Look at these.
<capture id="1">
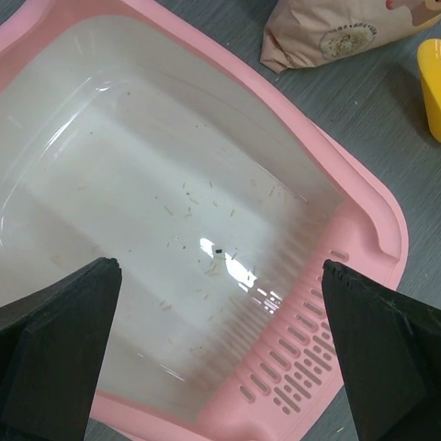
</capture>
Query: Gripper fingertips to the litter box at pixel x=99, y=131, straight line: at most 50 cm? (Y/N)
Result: Y
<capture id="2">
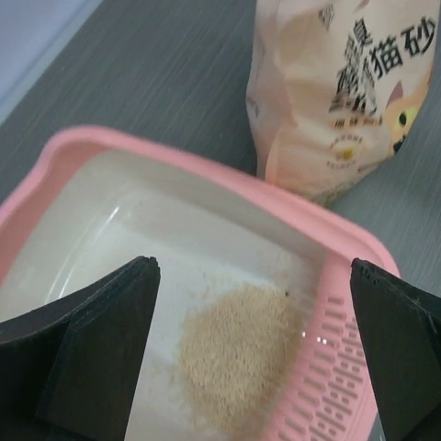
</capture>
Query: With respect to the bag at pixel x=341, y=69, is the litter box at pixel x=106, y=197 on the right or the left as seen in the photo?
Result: left
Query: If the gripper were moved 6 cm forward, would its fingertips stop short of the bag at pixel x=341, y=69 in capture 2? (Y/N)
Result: Y
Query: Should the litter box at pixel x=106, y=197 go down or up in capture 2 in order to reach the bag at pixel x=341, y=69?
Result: up
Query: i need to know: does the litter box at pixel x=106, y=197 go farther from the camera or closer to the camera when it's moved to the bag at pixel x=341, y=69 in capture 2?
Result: closer
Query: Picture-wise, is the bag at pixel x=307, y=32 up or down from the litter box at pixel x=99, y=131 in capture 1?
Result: up
